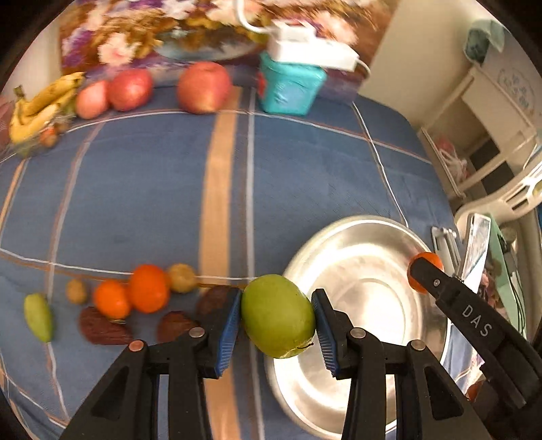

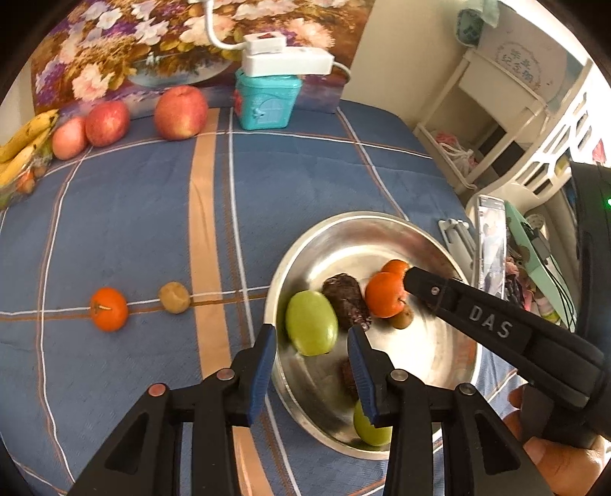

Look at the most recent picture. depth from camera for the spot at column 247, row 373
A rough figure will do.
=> around 74 millimeters
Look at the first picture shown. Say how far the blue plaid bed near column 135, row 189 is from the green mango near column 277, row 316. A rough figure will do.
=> around 188 millimeters
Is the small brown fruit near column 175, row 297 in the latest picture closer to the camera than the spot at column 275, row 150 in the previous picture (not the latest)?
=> yes
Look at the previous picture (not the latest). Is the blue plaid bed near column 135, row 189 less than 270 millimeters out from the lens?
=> yes
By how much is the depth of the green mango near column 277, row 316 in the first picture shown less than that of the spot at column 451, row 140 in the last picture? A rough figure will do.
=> 319 millimeters
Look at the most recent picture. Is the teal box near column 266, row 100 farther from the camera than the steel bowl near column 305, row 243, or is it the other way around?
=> the teal box
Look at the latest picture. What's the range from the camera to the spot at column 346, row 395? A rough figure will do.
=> around 173 millimeters
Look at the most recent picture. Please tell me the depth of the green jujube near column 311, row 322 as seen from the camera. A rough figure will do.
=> around 162 millimeters
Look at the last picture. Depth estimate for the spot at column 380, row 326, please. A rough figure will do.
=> around 210 millimeters
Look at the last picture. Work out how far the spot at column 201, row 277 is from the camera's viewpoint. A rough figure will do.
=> around 182 millimeters
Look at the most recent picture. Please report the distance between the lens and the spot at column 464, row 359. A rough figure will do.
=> around 201 millimeters
